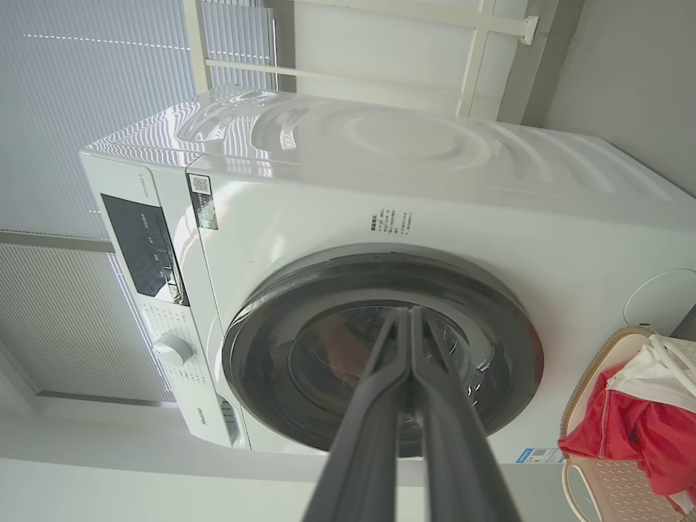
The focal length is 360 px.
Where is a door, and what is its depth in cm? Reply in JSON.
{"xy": [382, 275], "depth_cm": 39.5}
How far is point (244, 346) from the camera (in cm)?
47.8
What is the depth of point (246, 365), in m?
0.502
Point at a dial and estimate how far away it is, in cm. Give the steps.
Location: (170, 349)
Endpoints: (159, 337), (183, 363)
Size in the image = √((183 - 159)² + (363 - 337)²) = 35 px
True size ≈ 5.1 cm
Distance = focal length · true size / size in the image = 360 · 5.1 / 35 = 52.5 cm
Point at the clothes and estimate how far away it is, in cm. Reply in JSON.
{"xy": [643, 432], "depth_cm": 43.7}
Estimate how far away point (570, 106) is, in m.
0.922
